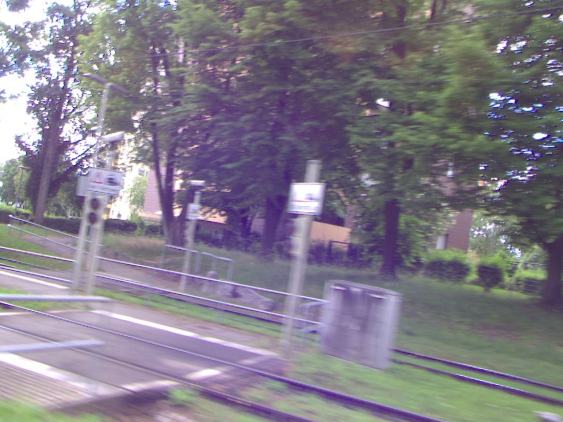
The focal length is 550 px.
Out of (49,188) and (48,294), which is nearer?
(48,294)

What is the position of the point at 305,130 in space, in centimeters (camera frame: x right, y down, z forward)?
(73, -246, 1786)

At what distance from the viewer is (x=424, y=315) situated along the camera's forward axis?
1633 centimetres

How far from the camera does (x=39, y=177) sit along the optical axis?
3747 centimetres

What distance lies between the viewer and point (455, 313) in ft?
53.4

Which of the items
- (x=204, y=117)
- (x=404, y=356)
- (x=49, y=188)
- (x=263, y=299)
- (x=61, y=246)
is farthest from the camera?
(x=49, y=188)

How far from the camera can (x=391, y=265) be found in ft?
72.3

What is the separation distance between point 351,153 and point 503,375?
10421 millimetres

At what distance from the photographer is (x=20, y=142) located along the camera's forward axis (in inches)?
1475

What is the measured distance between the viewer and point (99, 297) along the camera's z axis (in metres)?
13.1

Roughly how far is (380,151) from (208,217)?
83.8 ft

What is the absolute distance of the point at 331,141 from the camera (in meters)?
18.5

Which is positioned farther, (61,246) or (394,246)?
(61,246)

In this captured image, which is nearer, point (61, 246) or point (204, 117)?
point (204, 117)

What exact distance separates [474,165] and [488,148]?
4.12 ft

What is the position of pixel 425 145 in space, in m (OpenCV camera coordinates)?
(3.57, -1.56, 14.23)

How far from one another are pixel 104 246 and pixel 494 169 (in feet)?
54.2

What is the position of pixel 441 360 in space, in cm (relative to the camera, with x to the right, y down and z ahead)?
(336, 305, 1199)

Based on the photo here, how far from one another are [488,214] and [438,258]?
47.9 feet

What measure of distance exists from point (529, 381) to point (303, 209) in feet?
18.8

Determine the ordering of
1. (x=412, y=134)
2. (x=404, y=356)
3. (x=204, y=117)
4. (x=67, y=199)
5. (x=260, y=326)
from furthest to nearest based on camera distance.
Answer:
(x=67, y=199) > (x=204, y=117) > (x=412, y=134) > (x=260, y=326) > (x=404, y=356)

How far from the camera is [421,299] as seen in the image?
17138mm

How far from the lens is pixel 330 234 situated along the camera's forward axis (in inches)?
1353
